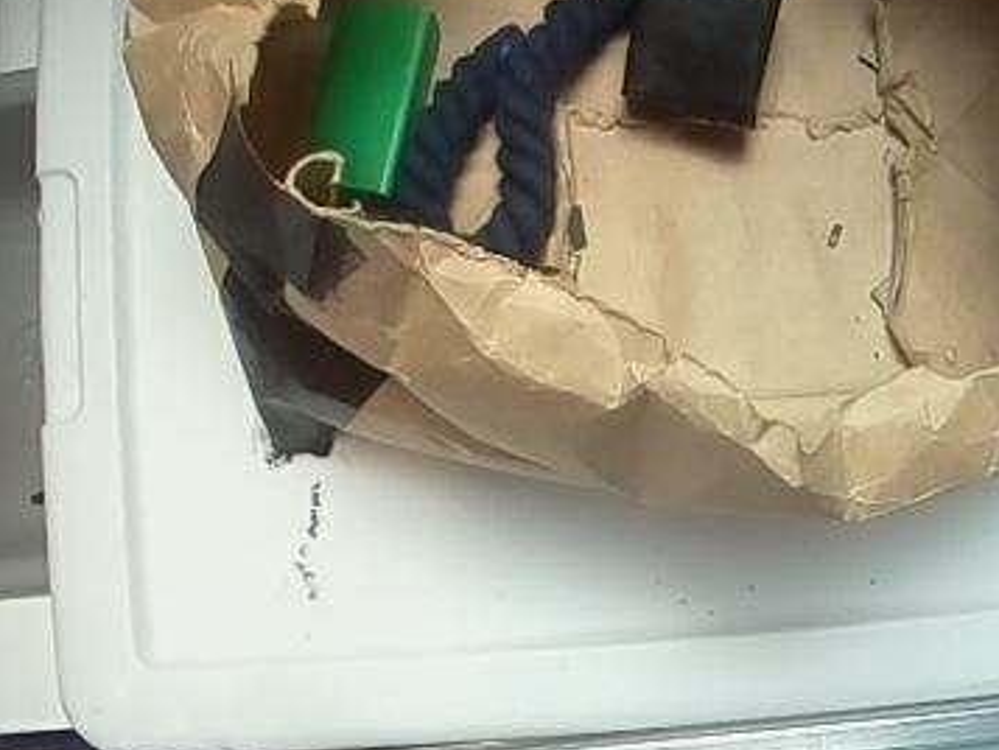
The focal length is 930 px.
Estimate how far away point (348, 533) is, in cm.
28.3
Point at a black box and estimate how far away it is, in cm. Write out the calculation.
Position in the image: (703, 23)
Opposite edges: (635, 18), (769, 48)
Size in the image = sqrt((769 - 635)^2 + (48 - 18)^2) = 137 px
True size: about 4.0 cm
Distance from the camera = focal length * true size / size in the image = 930 * 4.0 / 137 = 27.2 cm
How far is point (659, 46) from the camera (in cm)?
26.9
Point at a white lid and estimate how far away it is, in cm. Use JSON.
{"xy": [675, 611], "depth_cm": 28.1}
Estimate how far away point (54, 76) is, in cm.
28.9
